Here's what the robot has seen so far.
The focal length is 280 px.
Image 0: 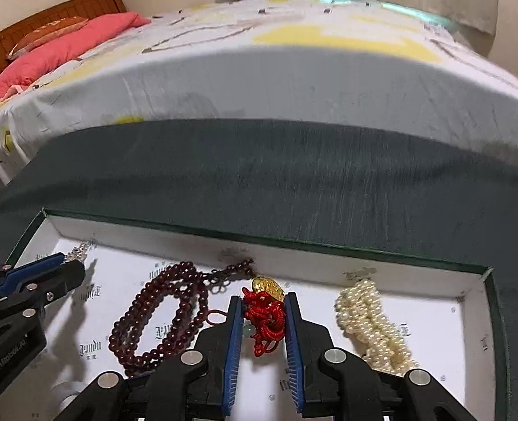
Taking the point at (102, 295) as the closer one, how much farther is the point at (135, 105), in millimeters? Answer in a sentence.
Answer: The gap is 222 millimetres.
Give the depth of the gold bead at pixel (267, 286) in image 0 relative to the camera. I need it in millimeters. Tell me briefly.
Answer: Looks like 122 millimetres.
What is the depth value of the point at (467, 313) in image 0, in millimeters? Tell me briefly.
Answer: Depth: 121 millimetres.
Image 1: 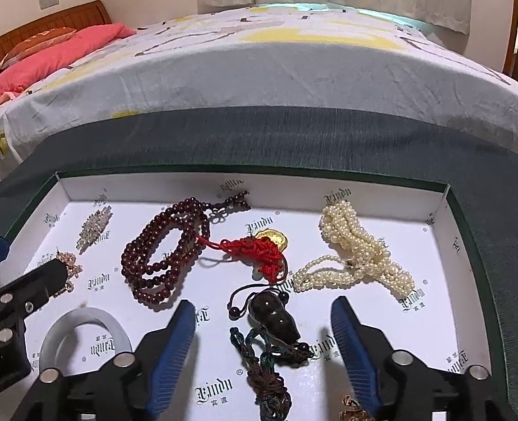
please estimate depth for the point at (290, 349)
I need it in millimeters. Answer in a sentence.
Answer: Its depth is about 118 millimetres.
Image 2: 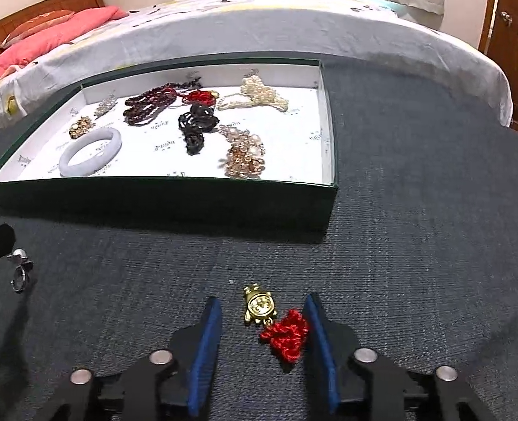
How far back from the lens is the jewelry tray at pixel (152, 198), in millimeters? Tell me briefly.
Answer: 149 millimetres or so.
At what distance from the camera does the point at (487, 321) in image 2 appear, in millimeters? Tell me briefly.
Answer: Maybe 104 millimetres.
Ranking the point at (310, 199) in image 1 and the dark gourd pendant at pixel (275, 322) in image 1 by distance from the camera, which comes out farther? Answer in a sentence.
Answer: The point at (310, 199) in image 1 is farther.
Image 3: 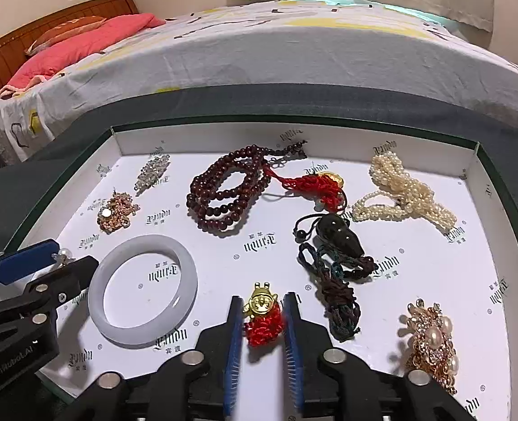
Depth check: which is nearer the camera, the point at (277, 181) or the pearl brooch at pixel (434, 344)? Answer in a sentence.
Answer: The pearl brooch at pixel (434, 344) is the nearer one.
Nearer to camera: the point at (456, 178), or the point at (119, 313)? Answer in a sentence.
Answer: The point at (119, 313) is closer.
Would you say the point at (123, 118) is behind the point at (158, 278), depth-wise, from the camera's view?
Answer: yes
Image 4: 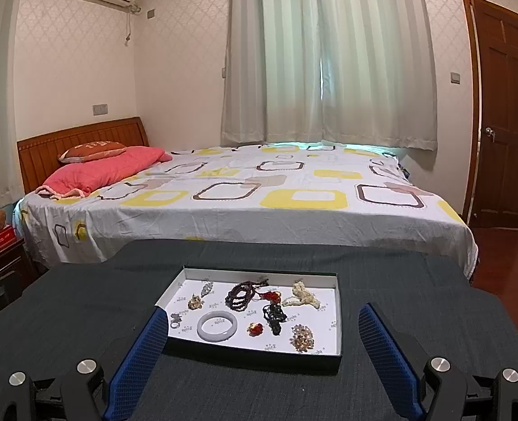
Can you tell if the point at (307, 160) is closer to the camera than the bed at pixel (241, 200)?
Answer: no
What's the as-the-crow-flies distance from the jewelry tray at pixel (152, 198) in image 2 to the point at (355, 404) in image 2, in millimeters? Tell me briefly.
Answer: Around 139 millimetres.
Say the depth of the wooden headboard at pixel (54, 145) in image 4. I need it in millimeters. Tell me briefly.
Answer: 1428 millimetres or so.
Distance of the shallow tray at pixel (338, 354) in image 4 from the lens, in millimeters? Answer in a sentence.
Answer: The shallow tray at pixel (338, 354) in image 4 sits about 321 millimetres away.
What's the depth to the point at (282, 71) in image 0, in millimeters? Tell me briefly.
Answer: Estimated at 302 millimetres.
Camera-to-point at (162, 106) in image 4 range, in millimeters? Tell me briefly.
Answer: Maybe 2257 millimetres.
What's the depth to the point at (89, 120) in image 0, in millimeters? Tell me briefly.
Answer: About 422 millimetres from the camera.
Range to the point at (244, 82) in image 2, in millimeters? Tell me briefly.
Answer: Close to 282 millimetres.
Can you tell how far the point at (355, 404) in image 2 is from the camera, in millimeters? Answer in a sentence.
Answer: The depth is 57 millimetres.
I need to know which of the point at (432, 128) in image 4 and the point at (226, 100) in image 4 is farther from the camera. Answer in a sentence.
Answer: The point at (226, 100) in image 4 is farther.
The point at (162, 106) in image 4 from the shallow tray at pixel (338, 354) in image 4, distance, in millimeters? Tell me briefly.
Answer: 2446 millimetres
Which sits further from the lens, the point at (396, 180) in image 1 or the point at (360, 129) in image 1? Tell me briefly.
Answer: the point at (360, 129) in image 1
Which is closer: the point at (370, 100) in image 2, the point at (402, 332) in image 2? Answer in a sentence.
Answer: The point at (402, 332) in image 2 is closer.
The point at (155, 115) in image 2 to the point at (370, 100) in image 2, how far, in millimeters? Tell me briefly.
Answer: ~239 millimetres
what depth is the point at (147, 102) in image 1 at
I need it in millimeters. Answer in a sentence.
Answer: Its depth is about 408 millimetres.
